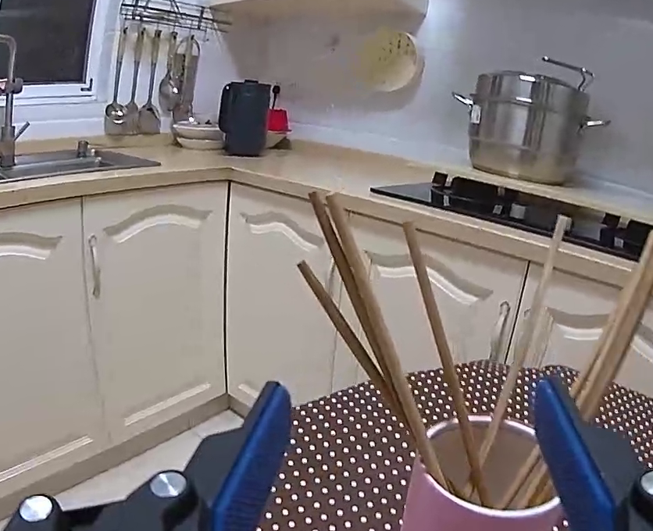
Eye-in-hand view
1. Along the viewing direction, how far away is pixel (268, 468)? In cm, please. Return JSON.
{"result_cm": 10.2}
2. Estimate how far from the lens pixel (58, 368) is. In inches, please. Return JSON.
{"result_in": 38.0}
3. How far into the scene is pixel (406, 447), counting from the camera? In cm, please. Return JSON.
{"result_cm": 37.8}
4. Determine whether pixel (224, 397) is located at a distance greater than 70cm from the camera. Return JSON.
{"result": true}
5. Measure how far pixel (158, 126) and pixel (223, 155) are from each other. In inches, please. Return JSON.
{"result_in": 14.3}
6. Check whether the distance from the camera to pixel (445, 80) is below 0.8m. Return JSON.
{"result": false}
